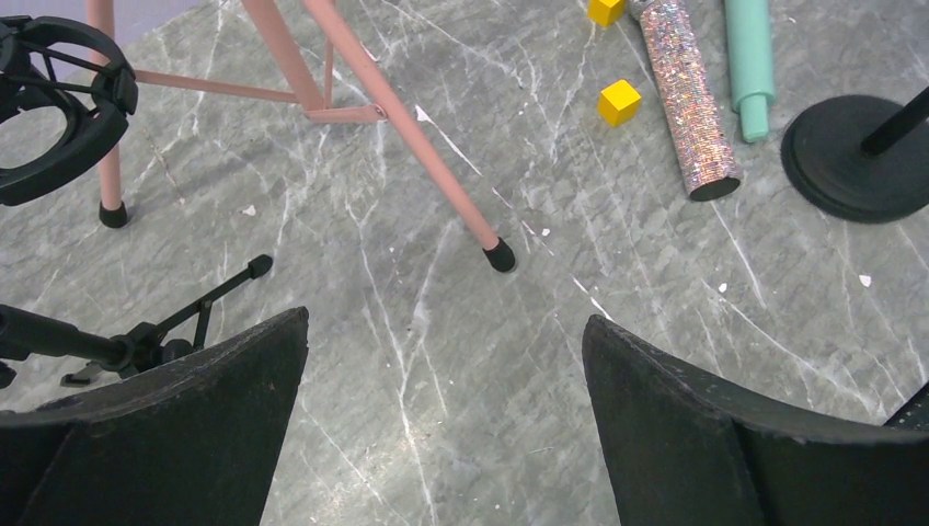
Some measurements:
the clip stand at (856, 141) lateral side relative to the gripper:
right
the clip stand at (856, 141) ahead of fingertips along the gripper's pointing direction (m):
0.240
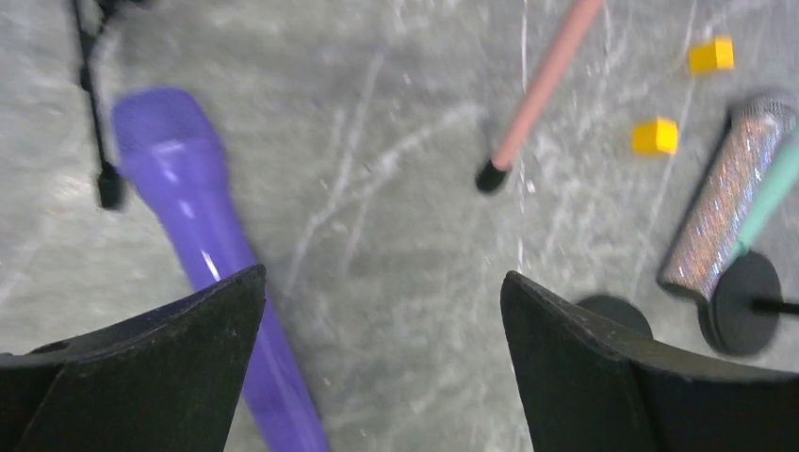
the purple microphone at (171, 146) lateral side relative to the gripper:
left
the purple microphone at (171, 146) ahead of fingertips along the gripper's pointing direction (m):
0.068
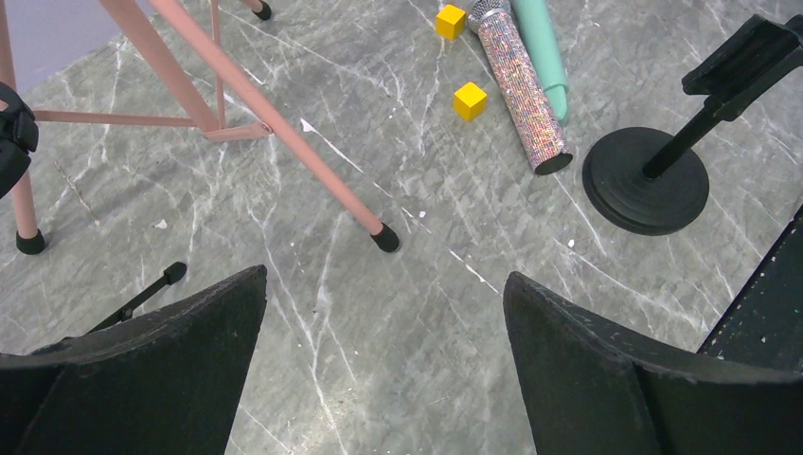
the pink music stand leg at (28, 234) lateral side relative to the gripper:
left
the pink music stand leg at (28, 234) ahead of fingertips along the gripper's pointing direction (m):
0.149
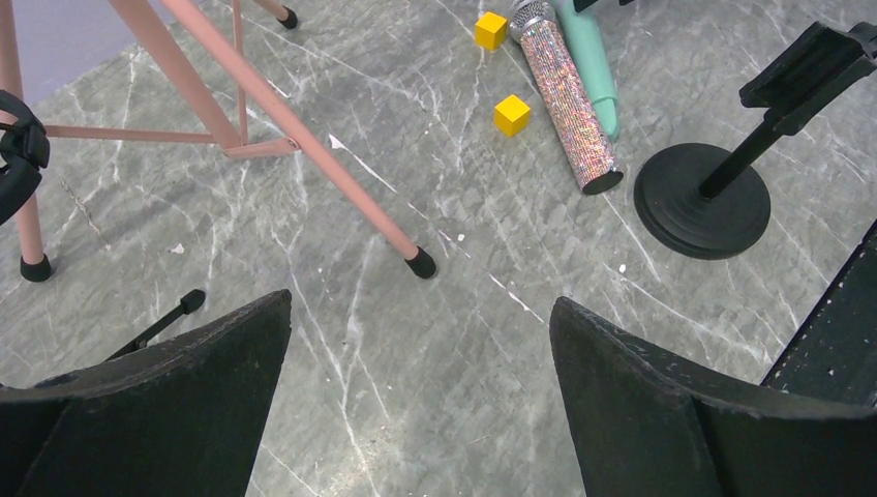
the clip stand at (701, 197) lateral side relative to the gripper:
right
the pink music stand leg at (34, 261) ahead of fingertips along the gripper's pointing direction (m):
0.148
